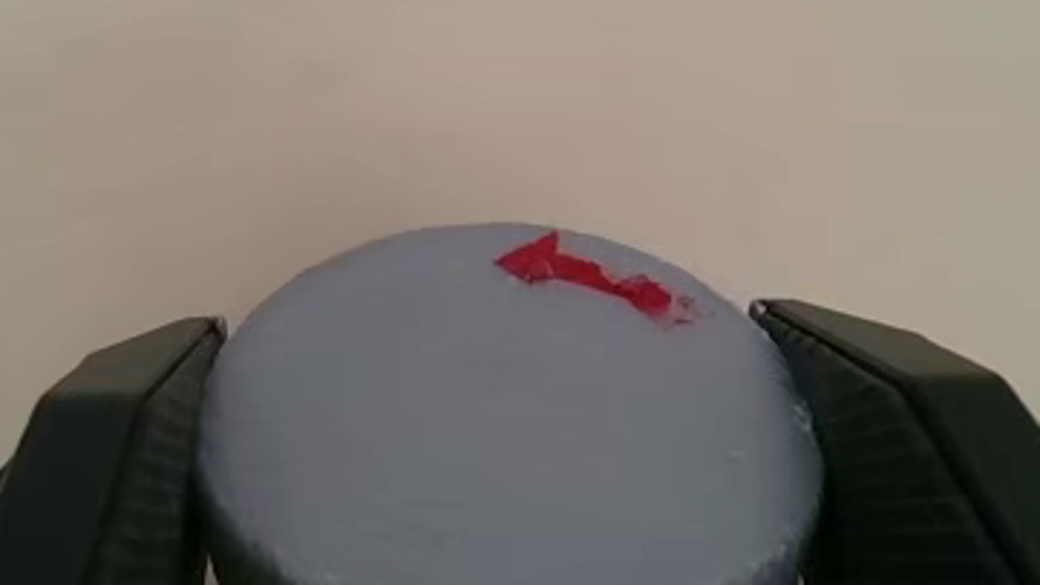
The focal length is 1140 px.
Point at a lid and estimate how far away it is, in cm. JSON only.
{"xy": [511, 474], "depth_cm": 8.0}
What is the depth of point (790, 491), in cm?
8.0
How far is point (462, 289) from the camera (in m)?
0.097
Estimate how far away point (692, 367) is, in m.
0.089
